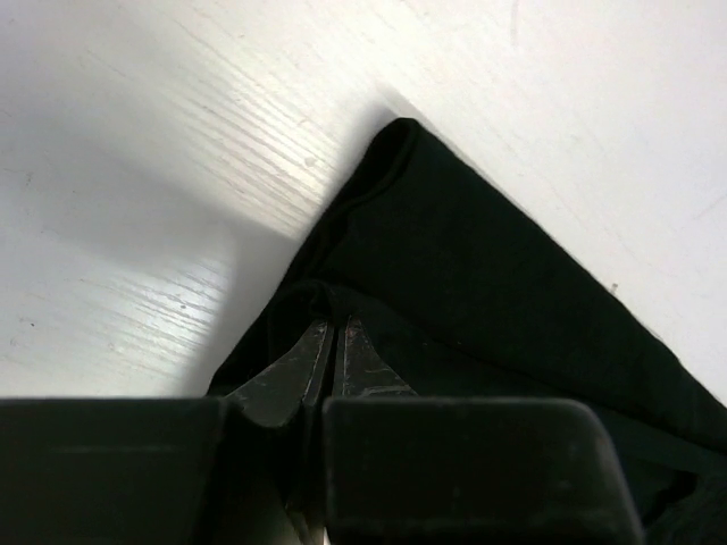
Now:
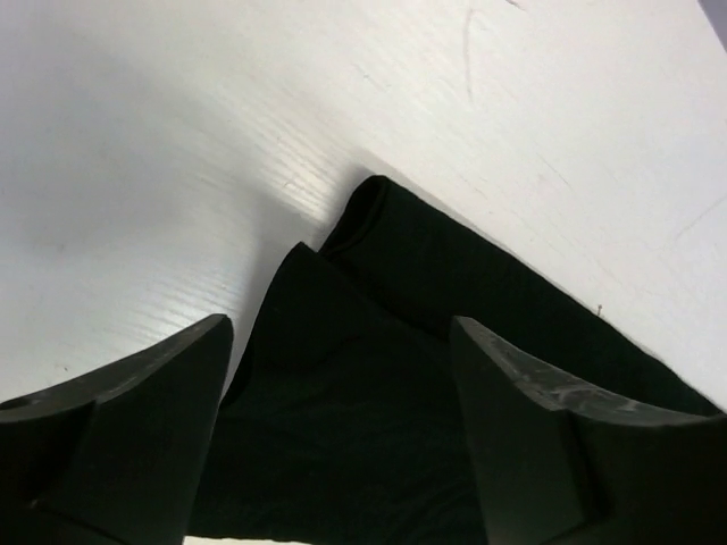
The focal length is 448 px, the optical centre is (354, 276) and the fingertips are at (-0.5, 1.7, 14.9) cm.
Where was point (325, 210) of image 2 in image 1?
[342, 155]
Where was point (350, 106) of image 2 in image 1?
[381, 33]
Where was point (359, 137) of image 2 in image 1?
[387, 72]
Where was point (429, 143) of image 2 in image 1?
[464, 88]
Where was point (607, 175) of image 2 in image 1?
[641, 144]
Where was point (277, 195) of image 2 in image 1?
[290, 134]
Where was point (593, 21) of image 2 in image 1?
out of view
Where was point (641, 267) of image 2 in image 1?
[660, 246]
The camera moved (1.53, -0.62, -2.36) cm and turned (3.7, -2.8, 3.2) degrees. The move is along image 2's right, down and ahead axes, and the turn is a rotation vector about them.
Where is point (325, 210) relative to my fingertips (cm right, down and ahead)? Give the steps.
Match in image 1: (342, 155)
Lens distortion: small
Corrected for the turn = (342, 155) rotated by (-3.7, 2.8, -3.2) degrees = (358, 186)
Shift in x = 358 - 325 = 33 px
Pixels from centre = 358 - 354 = 4 px
Depth = (focal length · move right - pixels from centre · move ahead) / shift = (448 · 1.53 - 4 · (-2.36)) / 33 = (685.44 - (-9.44)) / 33 = 694.88 / 33 = 21.1 cm
Right of the camera = (x - centre x) · depth / focal length = (325 - 354) · 21.1 / 448 = -1.4 cm
Down from the camera = (y - centre y) · depth / focal length = (210 - 276) · 21.1 / 448 = -3.1 cm
Offset = (right, down, depth) - fingertips = (-1.4, -3.1, 21.1) - (-0.5, 1.7, 14.9) = (-0.9, -4.8, 6.2) cm
Between the fingers? no
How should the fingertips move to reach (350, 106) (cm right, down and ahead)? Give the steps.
Match in image 1: (381, 33)
Lens distortion: small
Corrected for the turn = (381, 33) rotated by (-3.7, 2.8, -3.2) degrees = (389, 67)
Shift in x = 389 - 350 = 39 px
Pixels from centre = 389 - 354 = 35 px
Depth = (focal length · move right - pixels from centre · move ahead) / shift = (448 · 1.53 - 35 · (-2.36)) / 39 = (685.44 - (-82.6)) / 39 = 768.04 / 39 = 19.7 cm
Right of the camera = (x - centre x) · depth / focal length = (350 - 354) · 19.7 / 448 = -0.2 cm
Down from the camera = (y - centre y) · depth / focal length = (106 - 276) · 19.7 / 448 = -7.5 cm
Offset = (right, down, depth) - fingertips = (-0.2, -7.5, 19.7) - (-0.5, 1.7, 14.9) = (0.3, -9.2, 4.8) cm
Between the fingers? no
